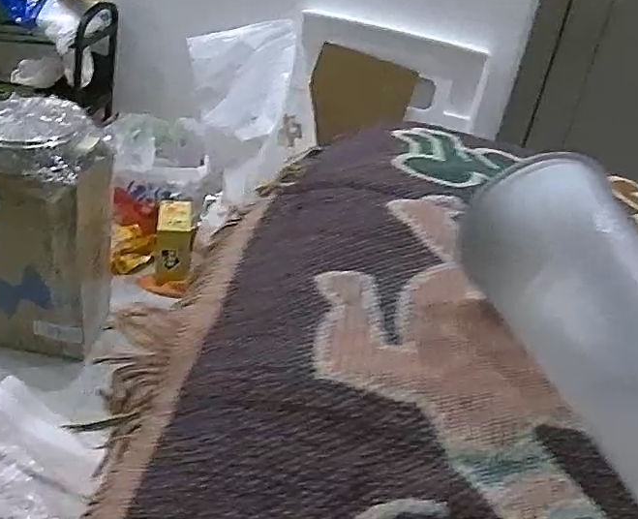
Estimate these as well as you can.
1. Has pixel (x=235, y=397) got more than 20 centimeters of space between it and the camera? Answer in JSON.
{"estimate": true}
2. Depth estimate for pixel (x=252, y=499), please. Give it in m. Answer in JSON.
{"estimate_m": 0.223}
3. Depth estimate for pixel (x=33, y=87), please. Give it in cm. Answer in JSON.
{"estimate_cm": 164.4}
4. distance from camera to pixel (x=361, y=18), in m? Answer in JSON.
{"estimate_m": 1.673}
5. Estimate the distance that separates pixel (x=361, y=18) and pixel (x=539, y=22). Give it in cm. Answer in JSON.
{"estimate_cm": 42.2}
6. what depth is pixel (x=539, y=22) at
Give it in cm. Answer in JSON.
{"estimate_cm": 160.5}
